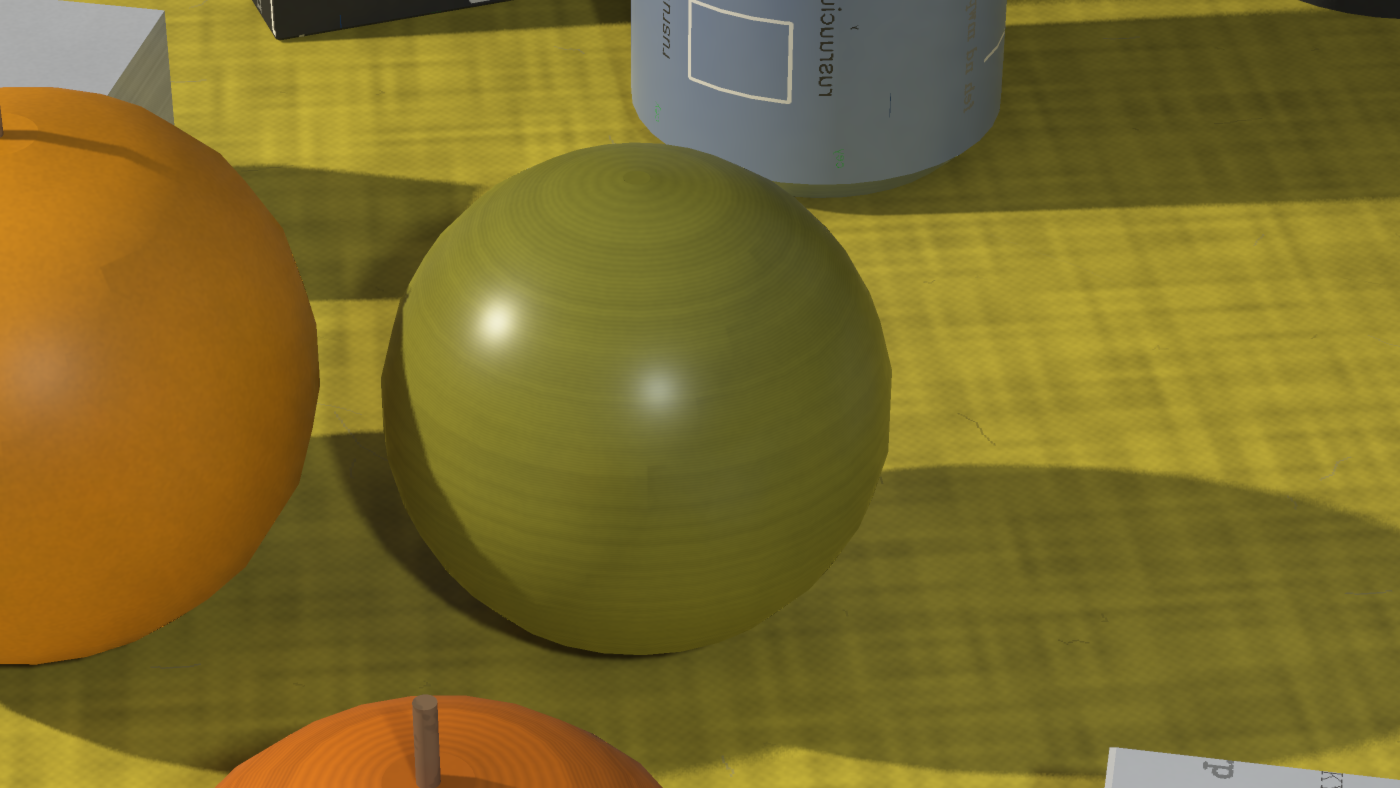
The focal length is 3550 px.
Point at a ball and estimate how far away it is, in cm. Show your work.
Location: (636, 399)
Edges: (624, 653), (647, 143)
Size in pixels = sqrt((647 - 624)^2 + (653 - 143)^2) = 511 px
Physical size ≈ 6.5 cm
Distance from the camera = focal length * physical size / size in pixels = 3550 * 6.5 / 511 = 45.2 cm
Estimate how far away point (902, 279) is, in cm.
55.3
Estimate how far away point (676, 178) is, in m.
0.446
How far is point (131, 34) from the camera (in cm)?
54.7
